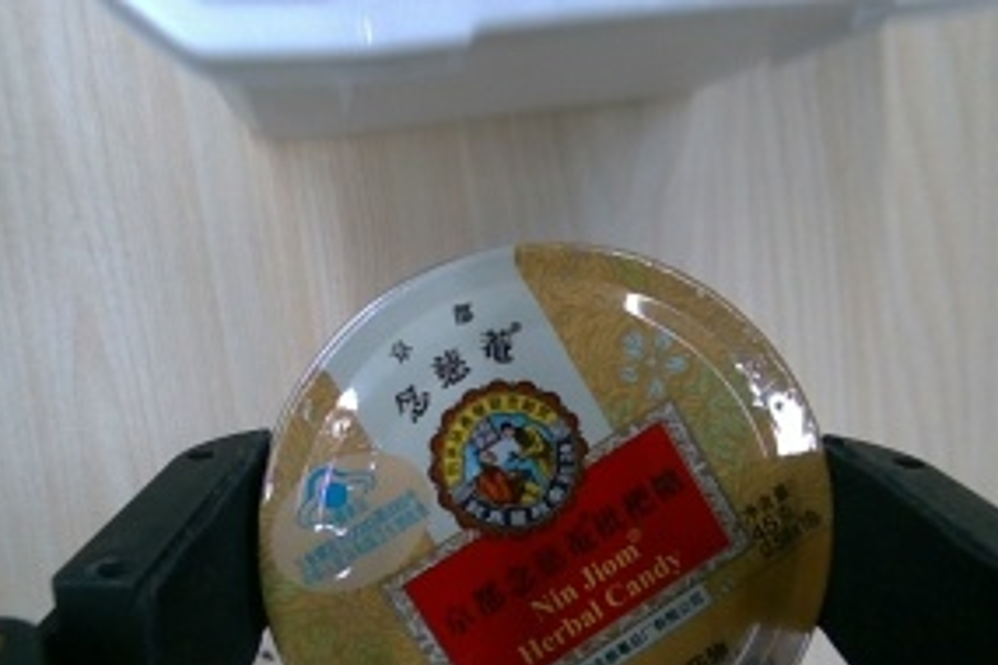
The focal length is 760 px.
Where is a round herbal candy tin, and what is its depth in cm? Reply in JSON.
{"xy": [544, 516], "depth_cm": 8.3}
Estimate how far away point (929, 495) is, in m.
0.080
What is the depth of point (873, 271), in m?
0.276
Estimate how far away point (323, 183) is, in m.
0.232
